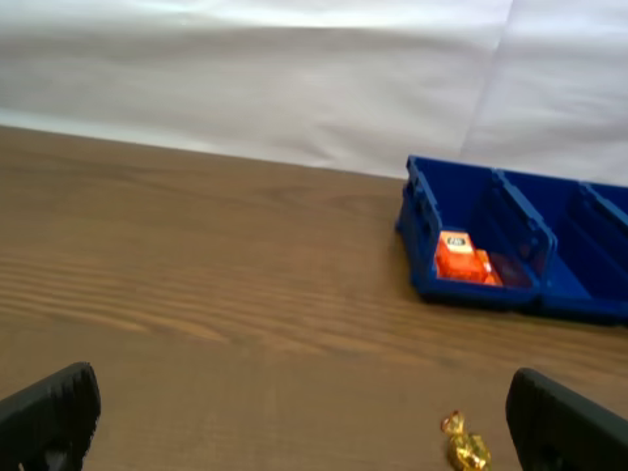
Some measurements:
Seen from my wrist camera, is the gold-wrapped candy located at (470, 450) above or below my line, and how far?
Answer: Down 15.6 cm
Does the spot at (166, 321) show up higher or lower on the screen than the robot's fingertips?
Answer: Higher
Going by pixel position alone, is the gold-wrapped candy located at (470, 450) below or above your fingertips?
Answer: Below
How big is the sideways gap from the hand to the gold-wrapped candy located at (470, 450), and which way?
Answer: Right 10.0 cm
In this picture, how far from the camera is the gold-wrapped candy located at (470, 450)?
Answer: ~25.6 cm
